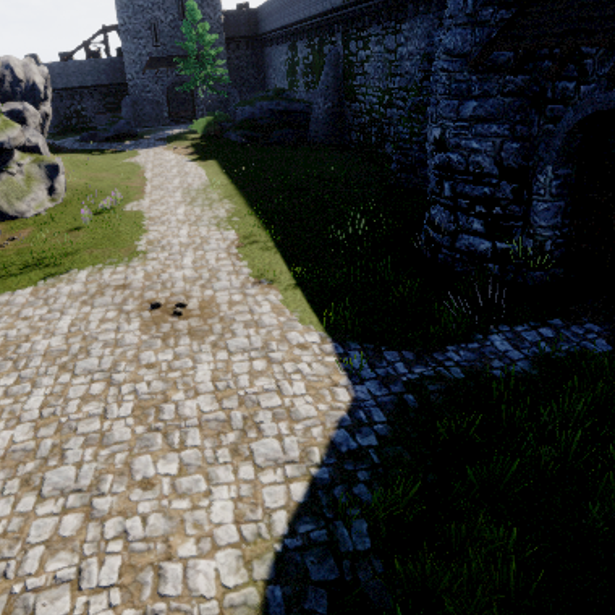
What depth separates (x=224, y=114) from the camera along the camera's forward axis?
152 feet

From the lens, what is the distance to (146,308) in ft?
36.7

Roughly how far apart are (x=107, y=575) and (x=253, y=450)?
2.42 m

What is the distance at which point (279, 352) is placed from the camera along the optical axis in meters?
9.61

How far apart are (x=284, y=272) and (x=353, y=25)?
20251 millimetres

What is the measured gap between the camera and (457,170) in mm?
12621

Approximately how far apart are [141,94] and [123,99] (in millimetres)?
1823

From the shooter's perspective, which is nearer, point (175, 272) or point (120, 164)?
point (175, 272)

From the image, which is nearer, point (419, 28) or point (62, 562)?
point (62, 562)

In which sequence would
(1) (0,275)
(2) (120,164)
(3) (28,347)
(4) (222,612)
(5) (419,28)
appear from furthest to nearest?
(2) (120,164) > (5) (419,28) > (1) (0,275) > (3) (28,347) > (4) (222,612)

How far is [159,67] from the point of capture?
4596cm

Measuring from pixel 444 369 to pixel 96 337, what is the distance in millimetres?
6588

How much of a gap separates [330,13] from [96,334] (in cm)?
2674

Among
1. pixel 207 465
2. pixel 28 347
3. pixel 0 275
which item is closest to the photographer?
pixel 207 465

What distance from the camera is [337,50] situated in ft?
98.6

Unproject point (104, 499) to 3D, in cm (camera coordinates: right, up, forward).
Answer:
(-255, -235, 653)

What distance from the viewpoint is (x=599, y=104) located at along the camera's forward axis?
374 inches

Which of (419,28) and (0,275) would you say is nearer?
(0,275)

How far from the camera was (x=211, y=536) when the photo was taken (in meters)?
6.18

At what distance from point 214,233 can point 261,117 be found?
21423 millimetres

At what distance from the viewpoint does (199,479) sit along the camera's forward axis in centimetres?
693

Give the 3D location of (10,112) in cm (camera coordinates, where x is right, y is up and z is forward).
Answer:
(-1299, 851, 2041)

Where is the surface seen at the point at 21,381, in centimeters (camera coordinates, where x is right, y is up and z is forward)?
(-503, -127, 879)
